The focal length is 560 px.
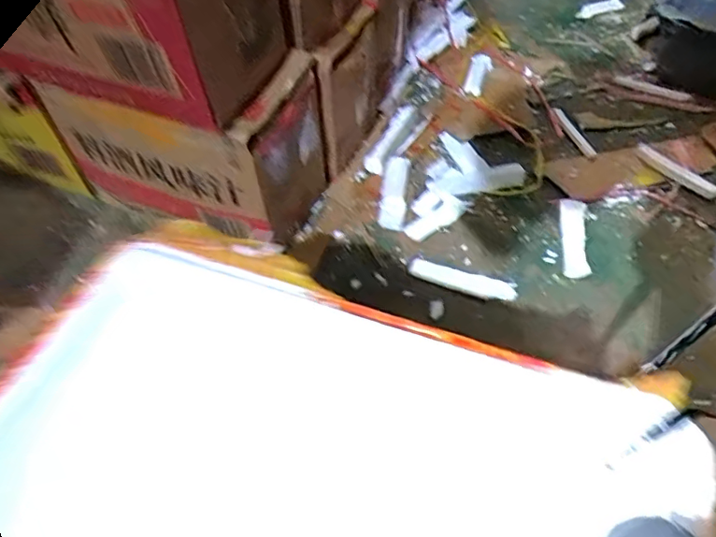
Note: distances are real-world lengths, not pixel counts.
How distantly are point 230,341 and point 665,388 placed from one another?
298 millimetres

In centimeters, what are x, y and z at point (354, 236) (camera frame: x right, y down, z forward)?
(-0.5, -4.6, 80.0)

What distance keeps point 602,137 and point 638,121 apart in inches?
3.29

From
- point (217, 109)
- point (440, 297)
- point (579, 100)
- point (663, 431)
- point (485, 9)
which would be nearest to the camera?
point (663, 431)

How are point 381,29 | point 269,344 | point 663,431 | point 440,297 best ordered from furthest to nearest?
point 381,29
point 440,297
point 269,344
point 663,431

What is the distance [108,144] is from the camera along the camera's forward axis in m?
0.68

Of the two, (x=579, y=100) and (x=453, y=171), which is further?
(x=579, y=100)

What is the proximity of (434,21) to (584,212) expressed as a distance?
0.50 meters

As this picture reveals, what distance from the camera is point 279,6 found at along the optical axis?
2.014 feet

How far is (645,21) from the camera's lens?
1.10 m

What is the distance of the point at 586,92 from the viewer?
100.5cm

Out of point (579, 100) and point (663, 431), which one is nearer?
point (663, 431)

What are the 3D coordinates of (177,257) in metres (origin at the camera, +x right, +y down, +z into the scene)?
(-0.130, -0.008, 0.402)

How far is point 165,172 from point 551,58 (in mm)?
750

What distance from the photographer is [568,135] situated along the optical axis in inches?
36.80

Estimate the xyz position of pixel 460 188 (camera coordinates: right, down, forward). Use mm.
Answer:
(155, -121, 844)

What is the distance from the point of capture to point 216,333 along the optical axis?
0.43 metres

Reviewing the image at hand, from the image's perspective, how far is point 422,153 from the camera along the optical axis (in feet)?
2.91

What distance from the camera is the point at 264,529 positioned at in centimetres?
46.9

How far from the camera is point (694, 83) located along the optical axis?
3.213ft

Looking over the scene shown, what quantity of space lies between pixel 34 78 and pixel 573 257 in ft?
2.33

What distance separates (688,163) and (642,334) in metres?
0.35

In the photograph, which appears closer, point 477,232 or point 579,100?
point 477,232
